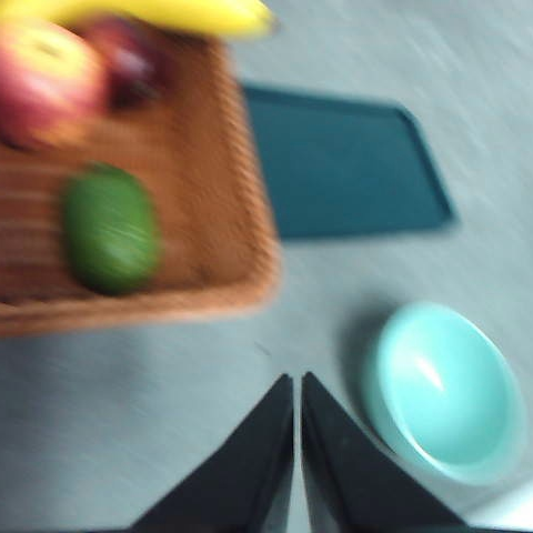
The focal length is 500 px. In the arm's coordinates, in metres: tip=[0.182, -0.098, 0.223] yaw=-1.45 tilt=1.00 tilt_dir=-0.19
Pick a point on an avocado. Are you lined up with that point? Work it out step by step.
Avocado: pixel (109, 229)
Spot straight below the gripper: (137, 505)
Error right in the picture ≈ -0.050 m
Error up in the picture ≈ 0.126 m
Picture right, in the arm's axes = (cos(yaw), sin(yaw)) = (cos(-1.45), sin(-1.45)) = (0.121, -0.993)
Picture up, in the arm's axes = (-sin(yaw), cos(yaw)) = (0.993, 0.121)
Move = error right × picture right + error up × picture up = -0.050 × (0.121, -0.993) + 0.126 × (0.993, 0.121) = (0.119, 0.065) m
New position = tip + move = (0.182, -0.098) + (0.119, 0.065) = (0.301, -0.033) m
Length of the move = √(0.119² + 0.065²) = 0.136 m
Lined up (within 0.02 m)? 0.136 ≥ 0.02, so no
